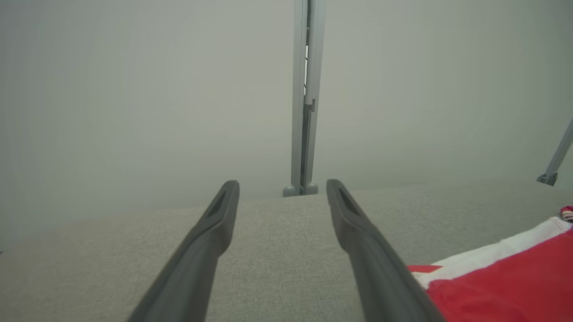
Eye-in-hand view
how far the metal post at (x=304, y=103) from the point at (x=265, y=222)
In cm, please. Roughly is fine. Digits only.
40
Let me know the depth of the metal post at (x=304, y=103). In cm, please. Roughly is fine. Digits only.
62
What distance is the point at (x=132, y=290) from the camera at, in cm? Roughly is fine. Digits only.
21
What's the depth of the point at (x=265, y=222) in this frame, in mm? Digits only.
326
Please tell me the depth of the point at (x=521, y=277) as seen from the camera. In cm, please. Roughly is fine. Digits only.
21
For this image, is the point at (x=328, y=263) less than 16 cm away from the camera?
No
